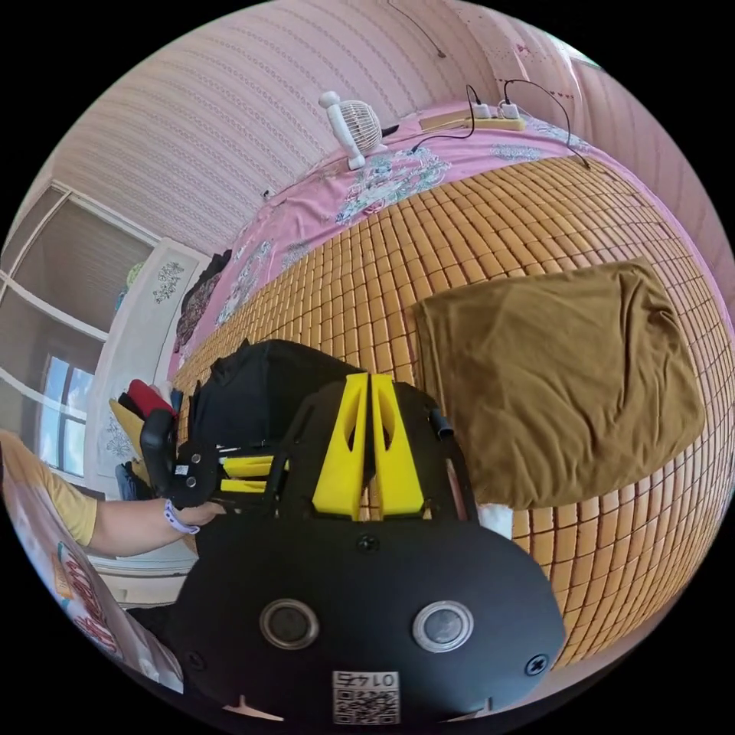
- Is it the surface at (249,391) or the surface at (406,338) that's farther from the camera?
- the surface at (249,391)
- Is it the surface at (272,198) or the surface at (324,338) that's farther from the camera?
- the surface at (272,198)
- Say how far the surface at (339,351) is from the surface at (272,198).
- around 141.5 cm
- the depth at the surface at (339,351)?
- around 31.4 cm
